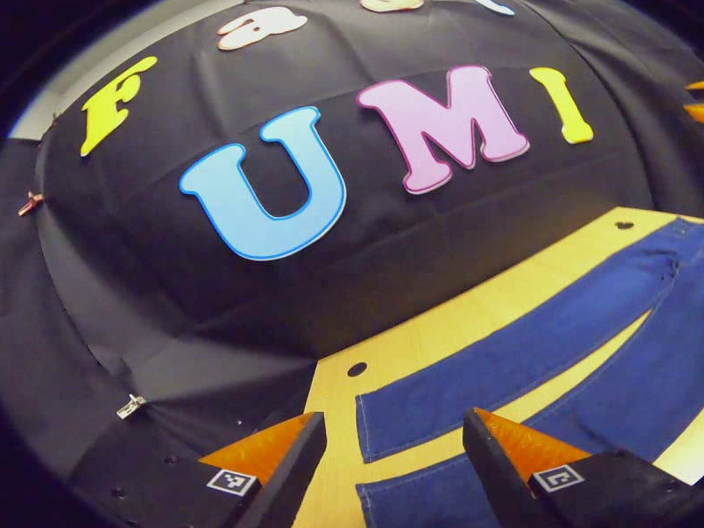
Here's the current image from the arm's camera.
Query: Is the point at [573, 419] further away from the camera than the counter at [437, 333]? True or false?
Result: false
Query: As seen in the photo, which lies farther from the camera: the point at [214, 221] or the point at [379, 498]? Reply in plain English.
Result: The point at [214, 221] is farther.
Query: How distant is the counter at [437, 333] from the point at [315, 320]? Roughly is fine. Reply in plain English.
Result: I'd say 304 mm.
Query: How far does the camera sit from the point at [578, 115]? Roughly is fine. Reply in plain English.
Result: It's about 514 mm away.
